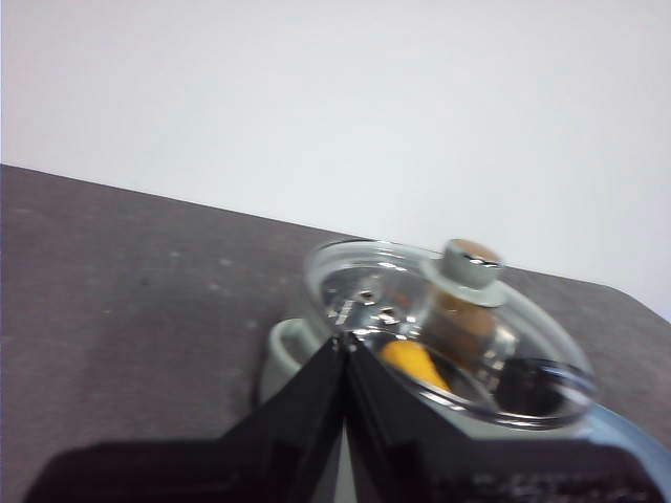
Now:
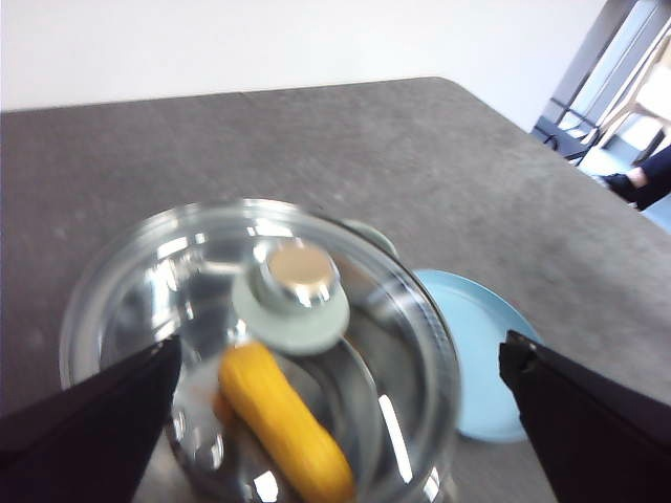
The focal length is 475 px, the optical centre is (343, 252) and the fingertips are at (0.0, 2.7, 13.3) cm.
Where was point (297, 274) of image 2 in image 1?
[473, 250]
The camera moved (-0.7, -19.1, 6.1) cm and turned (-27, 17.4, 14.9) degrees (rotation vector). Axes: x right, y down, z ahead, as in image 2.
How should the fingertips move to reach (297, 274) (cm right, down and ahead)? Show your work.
Same point in image 1: (473, 250)
Lens distortion: small
Corrected for the turn = (473, 250) rotated by (27, -17.4, -14.9) degrees = (295, -6)
Shift in y = -6 - 274 = -280 px
Pixels from centre = -6 - 252 = -258 px
Depth = (focal length * move down - pixels from centre * move ahead) / shift = (475 * (-19.1) - (-258) * 6.1) / (-280) = (-9072.5 - (-1573.8)) / (-280) = -7498.7 / (-280) = 26.8 cm
Right of the camera = (x - centre x) * depth / focal length = (297 - 343) * 26.8 / 475 = -2.6 cm
Down from the camera = (y - centre y) * depth / focal length = (274 - 252) * 26.8 / 475 = 1.2 cm
Offset = (right, down, depth) - fingertips = (-2.6, 1.2, 26.8) - (0.0, 2.7, 13.3) = (-2.6, -1.5, 13.5) cm
Would the fingertips close on that exact spot? no
